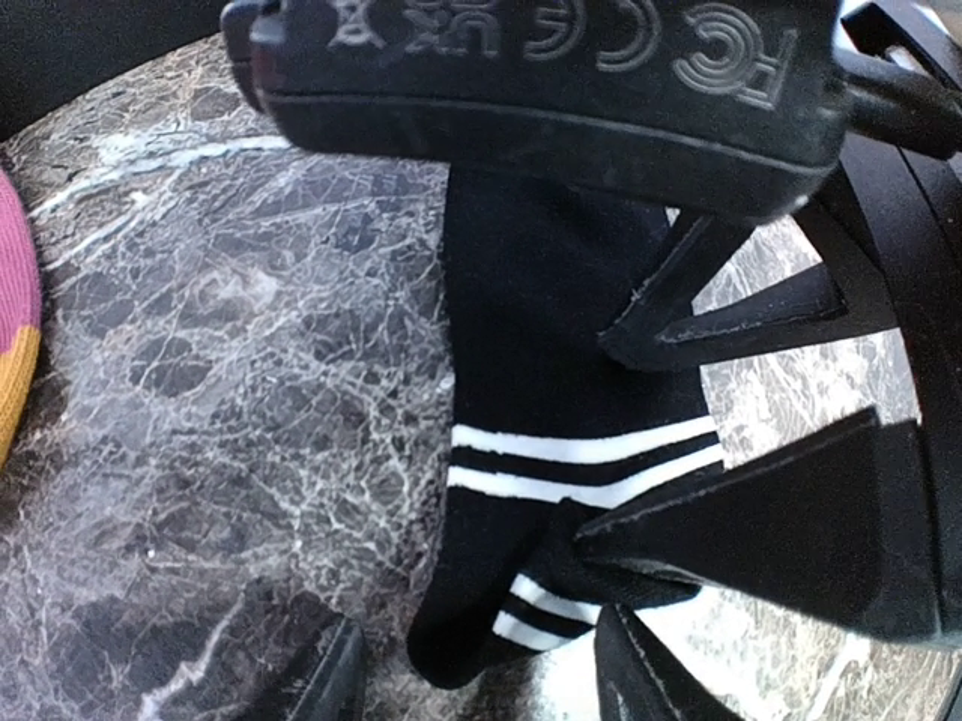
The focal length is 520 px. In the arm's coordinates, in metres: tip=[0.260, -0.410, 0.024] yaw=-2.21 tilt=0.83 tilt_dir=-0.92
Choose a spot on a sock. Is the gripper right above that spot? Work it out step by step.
Sock: at (562, 434)
Where the gripper would land: (467, 629)
Offset right in the picture ~ 0.024 m
Offset up in the picture ~ 0.045 m
Picture right, in the arm's axes = (cos(yaw), sin(yaw)) = (cos(-2.21), sin(-2.21)) = (-0.597, -0.803)
Picture up, in the arm's axes = (-sin(yaw), cos(yaw)) = (0.803, -0.597)
Move = offset right * picture right + offset up * picture up = 0.024 * (-0.597, -0.803) + 0.045 * (0.803, -0.597) = (0.022, -0.046) m
Target = tip + move = (0.260, -0.410) + (0.022, -0.046) = (0.282, -0.456) m
Distance to move = sqrt(0.022**2 + (-0.046)**2) = 0.051 m
Lined up (within 0.02 m)? 0.051 >= 0.02, so no
